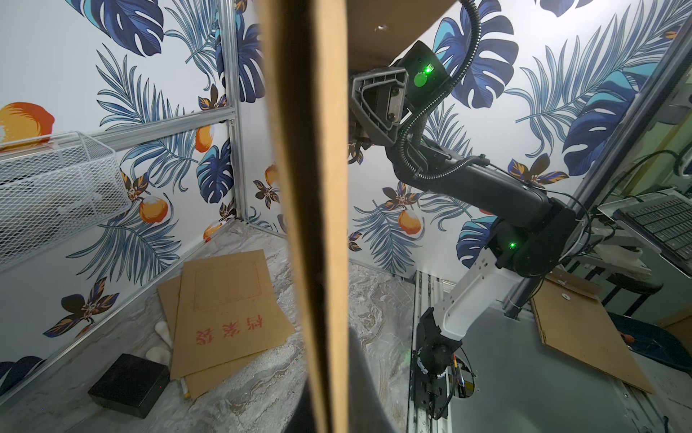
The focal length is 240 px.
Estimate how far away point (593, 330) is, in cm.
74.6
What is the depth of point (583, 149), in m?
0.58
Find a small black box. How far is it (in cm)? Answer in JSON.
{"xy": [128, 390], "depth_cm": 44.8}
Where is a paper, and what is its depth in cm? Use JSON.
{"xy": [231, 322], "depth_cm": 61.5}
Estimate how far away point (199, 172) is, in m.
0.79
